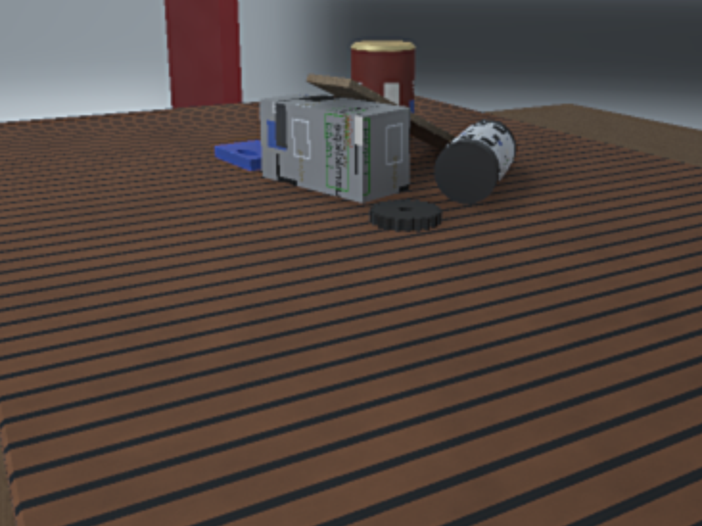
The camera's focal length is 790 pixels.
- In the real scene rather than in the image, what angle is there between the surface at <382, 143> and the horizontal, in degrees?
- About 90 degrees.
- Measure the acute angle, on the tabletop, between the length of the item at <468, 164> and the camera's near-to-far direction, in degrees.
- About 20 degrees.
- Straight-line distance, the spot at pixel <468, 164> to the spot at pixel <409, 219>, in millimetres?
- About 95mm.
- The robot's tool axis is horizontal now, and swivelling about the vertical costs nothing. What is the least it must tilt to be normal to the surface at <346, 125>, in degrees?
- About 1 degree.
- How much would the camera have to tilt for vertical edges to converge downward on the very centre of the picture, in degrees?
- About 69 degrees.
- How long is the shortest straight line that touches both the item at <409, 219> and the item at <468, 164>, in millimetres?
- About 34mm.
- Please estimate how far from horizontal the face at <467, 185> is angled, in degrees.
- About 90 degrees.
